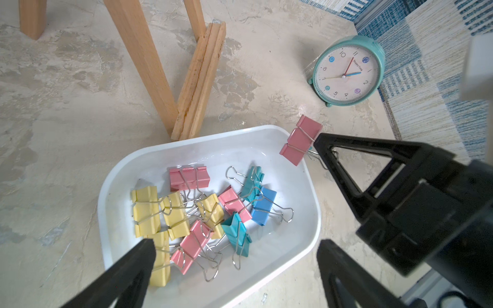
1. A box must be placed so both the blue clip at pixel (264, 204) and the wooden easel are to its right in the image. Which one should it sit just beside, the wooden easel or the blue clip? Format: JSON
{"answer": "the wooden easel"}
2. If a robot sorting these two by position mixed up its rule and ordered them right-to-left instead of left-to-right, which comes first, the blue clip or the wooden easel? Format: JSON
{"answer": "the blue clip"}
